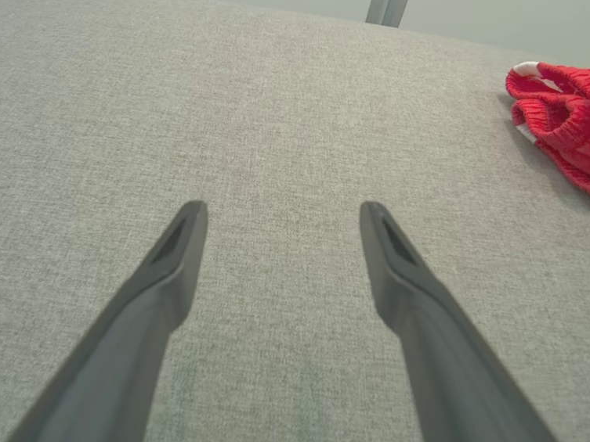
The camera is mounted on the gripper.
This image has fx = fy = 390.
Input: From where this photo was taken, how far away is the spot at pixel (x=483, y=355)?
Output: 6.6 centimeters
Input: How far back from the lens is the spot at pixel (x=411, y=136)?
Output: 24.8 centimeters
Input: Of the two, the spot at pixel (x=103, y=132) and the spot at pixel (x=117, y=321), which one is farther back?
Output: The spot at pixel (x=103, y=132)
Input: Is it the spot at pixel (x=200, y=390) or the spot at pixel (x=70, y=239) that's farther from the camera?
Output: The spot at pixel (x=70, y=239)
